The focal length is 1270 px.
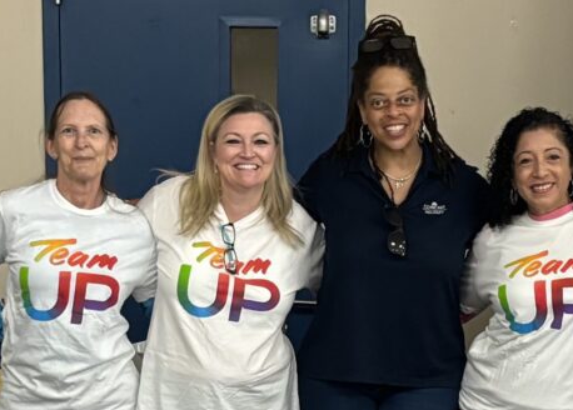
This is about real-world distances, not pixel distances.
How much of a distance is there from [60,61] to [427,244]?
191 cm

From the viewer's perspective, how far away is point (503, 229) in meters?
2.88

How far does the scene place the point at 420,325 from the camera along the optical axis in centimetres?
285

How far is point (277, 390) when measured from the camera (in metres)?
2.84

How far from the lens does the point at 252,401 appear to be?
281cm

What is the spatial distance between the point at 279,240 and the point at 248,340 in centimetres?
24

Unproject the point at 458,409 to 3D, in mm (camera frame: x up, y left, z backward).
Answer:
(-472, -395, -2890)

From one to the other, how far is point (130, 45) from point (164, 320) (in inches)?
66.3

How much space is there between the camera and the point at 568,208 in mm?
2869

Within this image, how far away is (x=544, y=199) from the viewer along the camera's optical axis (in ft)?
9.30

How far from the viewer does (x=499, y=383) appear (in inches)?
108

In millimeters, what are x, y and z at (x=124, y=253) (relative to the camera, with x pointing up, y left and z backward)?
(-108, 356, -2864)

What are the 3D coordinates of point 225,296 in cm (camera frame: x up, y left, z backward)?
(-20, 13, -282)

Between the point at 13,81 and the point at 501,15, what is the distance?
5.41 feet

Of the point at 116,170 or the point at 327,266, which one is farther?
the point at 116,170

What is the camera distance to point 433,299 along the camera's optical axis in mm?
2856

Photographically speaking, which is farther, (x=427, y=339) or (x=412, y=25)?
(x=412, y=25)

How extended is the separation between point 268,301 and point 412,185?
436mm

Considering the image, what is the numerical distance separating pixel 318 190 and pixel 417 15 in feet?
4.78

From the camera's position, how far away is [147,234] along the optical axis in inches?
114

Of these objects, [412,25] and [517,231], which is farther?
[412,25]
